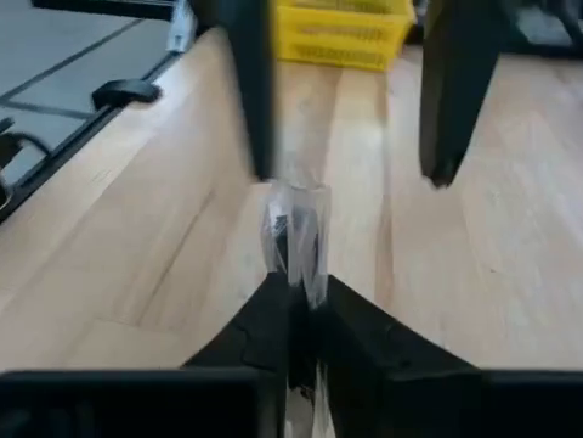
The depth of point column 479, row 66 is 8.1 centimeters.
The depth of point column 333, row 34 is 42.4 centimeters.
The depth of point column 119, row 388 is 3.4 centimeters.
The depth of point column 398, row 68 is 45.5 centimeters.
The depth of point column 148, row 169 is 27.7 centimeters.
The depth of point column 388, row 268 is 22.8 centimeters.
